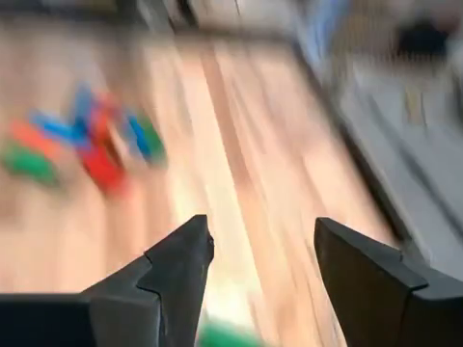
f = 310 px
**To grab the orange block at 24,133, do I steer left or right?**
Left

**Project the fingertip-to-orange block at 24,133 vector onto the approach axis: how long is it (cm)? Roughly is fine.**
32 cm

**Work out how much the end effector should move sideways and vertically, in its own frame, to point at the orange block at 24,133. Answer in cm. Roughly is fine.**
Left 30 cm, down 4 cm

